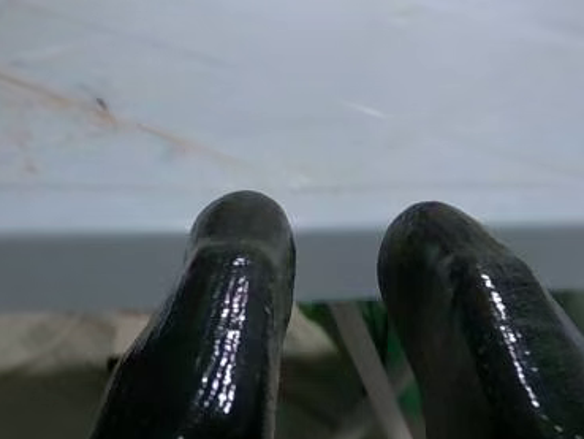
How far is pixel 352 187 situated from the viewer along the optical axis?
0.30m

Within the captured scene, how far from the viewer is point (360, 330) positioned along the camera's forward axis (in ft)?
1.95

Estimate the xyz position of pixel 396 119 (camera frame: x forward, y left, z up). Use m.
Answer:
(0.382, -0.062, 0.060)

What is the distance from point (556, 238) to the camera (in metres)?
0.30

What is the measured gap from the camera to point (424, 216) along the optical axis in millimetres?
95

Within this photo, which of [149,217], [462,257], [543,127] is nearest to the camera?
[462,257]

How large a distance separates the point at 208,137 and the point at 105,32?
179mm

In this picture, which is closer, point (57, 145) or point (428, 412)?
point (428, 412)

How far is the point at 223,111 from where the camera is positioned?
0.36 metres

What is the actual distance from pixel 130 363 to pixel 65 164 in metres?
0.24

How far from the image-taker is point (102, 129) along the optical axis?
12.68 inches

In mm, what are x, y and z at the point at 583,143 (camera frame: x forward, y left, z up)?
(386, -176, 46)

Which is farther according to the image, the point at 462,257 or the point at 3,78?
the point at 3,78

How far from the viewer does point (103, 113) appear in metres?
0.34

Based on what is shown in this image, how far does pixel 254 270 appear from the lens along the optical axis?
0.249 ft

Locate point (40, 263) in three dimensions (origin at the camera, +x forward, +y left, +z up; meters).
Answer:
(0.248, 0.096, -0.017)

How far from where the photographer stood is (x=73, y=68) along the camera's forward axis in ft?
1.27

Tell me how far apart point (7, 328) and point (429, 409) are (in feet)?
3.95

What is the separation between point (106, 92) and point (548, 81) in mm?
328

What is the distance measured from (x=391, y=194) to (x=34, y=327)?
3.360 ft

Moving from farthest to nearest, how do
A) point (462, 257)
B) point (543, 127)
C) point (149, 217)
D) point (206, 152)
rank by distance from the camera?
point (543, 127), point (206, 152), point (149, 217), point (462, 257)

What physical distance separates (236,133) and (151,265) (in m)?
0.10

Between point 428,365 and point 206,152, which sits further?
point 206,152
